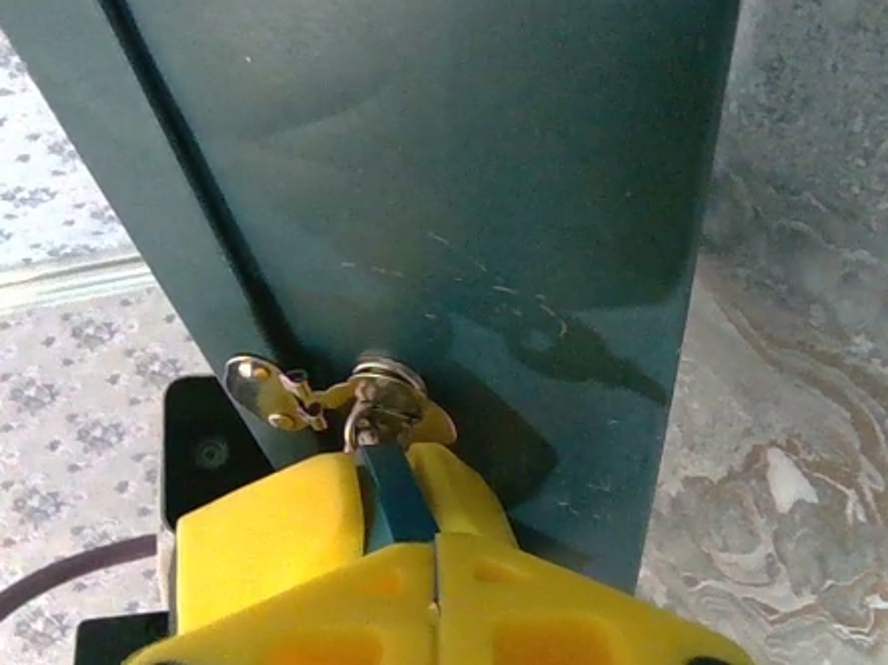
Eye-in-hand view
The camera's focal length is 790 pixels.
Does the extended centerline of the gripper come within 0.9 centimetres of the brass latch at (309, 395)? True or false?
False
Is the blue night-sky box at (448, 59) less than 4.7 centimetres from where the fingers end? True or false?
False
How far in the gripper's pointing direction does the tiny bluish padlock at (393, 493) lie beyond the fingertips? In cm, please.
About 1.0 centimetres
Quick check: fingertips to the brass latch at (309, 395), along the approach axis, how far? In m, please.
About 0.030 metres
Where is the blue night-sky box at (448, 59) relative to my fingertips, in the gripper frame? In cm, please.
Right 0.1 centimetres / up 6.0 centimetres / forward 0.5 centimetres
